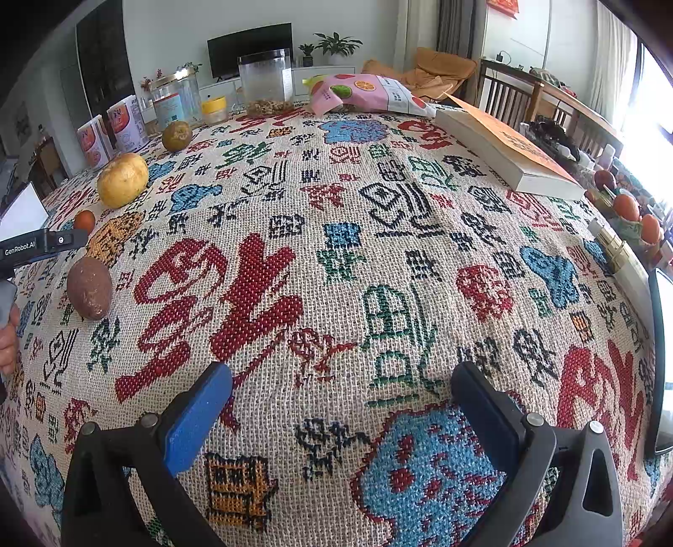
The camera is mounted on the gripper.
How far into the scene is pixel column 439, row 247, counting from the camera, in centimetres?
Around 15.6 cm
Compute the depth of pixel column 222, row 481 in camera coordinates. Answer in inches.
Around 3.2 in
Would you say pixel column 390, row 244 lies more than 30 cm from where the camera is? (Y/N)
N
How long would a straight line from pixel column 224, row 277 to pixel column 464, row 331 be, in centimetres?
Around 13.9 cm
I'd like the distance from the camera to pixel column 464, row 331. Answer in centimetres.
Around 12.2 cm
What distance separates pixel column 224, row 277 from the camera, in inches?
Around 5.7 in
